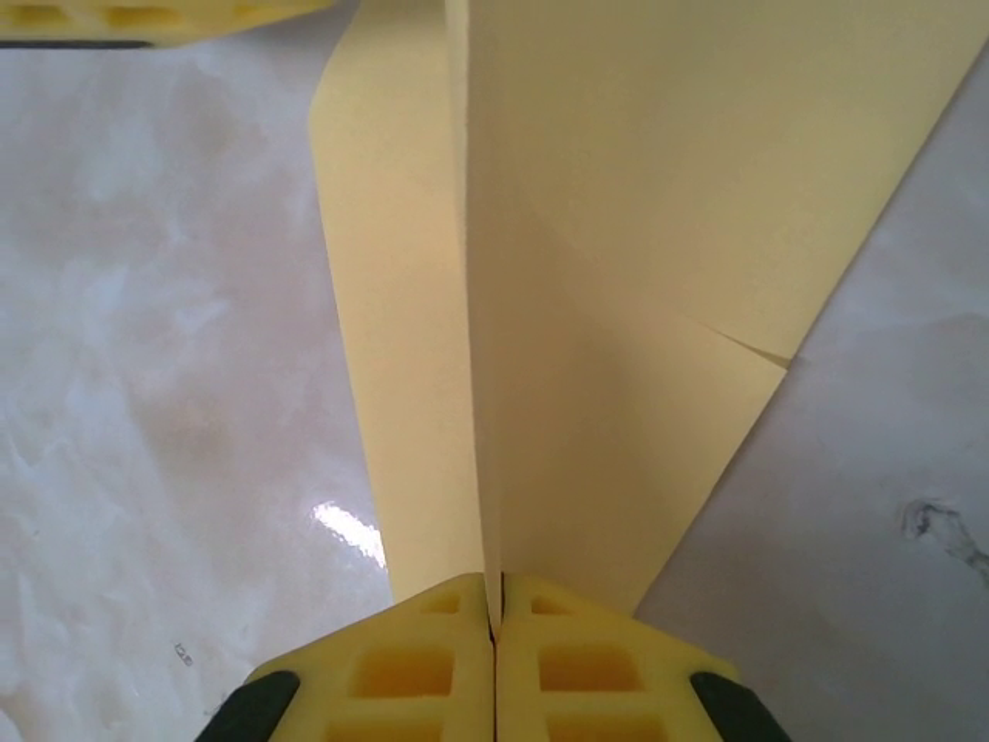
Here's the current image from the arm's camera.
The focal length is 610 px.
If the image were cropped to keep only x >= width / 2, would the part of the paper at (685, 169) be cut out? No.
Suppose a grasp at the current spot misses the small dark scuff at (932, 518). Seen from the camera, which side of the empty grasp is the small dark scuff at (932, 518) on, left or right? Right.
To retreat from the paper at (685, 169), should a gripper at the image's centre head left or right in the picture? Left.
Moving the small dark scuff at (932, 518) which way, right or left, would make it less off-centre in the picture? Left.
